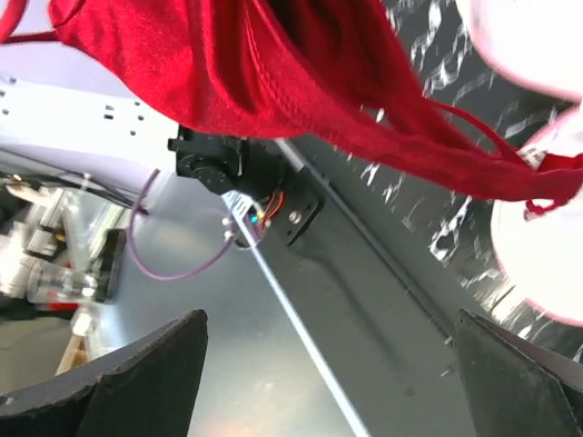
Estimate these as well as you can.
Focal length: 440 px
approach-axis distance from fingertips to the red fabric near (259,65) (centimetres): 3.5
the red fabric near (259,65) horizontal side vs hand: left
